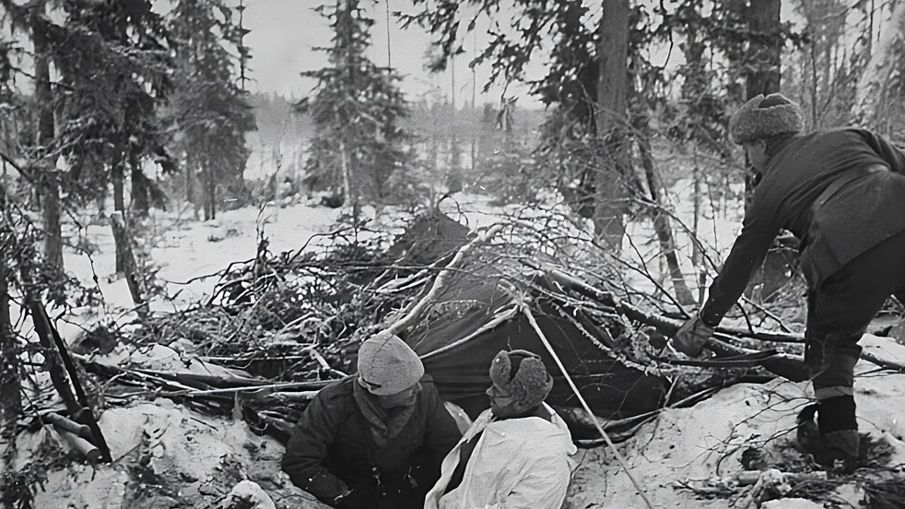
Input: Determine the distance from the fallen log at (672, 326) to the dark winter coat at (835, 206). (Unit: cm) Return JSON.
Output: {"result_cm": 113}
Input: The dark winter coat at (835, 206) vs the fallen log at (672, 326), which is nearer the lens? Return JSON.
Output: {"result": "dark winter coat"}
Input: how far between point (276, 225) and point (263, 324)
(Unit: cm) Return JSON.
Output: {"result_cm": 63}
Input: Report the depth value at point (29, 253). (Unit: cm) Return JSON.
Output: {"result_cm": 280}
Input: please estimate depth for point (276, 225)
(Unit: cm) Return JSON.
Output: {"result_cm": 314}
